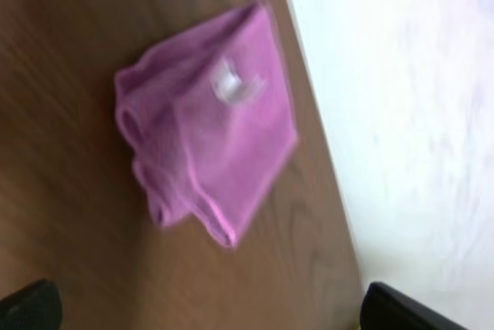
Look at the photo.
Question: The cloth at (204, 114): offset from the fingertips, in the hand frame? Reply in plain English.
Answer: 2 mm to the left, 17 mm up and 141 mm forward, relative to the hand.

